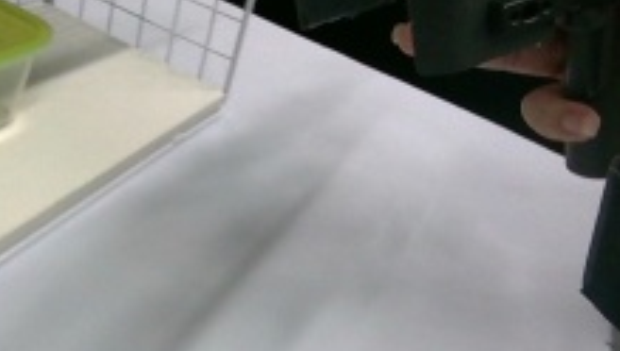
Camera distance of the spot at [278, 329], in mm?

about 268 mm

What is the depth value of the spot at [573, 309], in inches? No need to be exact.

about 14 in

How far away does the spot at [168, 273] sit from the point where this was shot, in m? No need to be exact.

about 0.27 m

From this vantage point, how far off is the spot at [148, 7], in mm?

about 482 mm

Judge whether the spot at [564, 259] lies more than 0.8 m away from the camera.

no

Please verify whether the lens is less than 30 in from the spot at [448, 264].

yes

